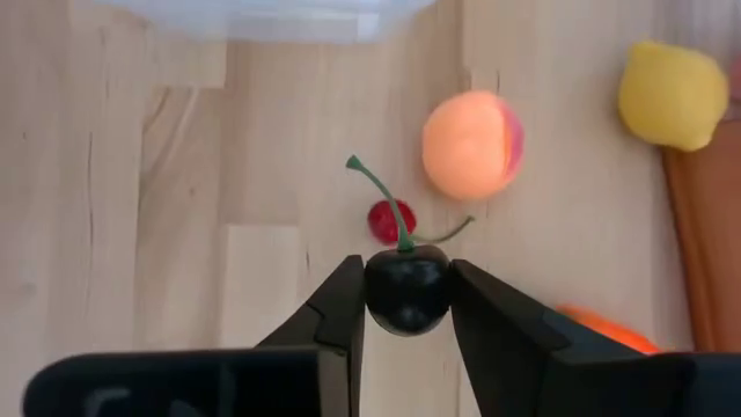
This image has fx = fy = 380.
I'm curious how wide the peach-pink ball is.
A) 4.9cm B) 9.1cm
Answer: A)
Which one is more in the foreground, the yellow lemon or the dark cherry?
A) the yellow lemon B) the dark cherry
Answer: B)
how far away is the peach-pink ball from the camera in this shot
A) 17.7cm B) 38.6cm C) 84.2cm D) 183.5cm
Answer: A)
